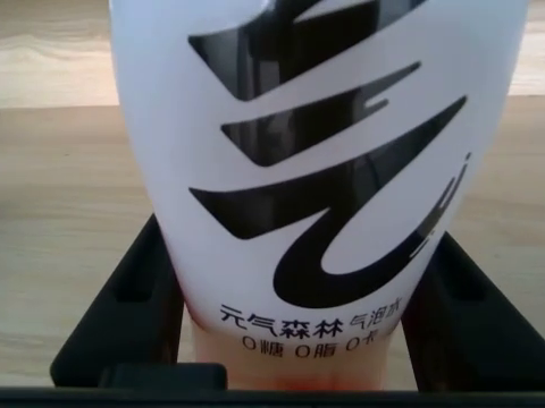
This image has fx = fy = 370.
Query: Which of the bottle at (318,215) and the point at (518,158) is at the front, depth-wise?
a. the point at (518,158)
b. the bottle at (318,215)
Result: b
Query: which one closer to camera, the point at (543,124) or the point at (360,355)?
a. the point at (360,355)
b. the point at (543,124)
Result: a
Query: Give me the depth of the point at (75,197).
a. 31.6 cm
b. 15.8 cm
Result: a
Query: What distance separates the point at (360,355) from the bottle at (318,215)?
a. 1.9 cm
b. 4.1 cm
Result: b
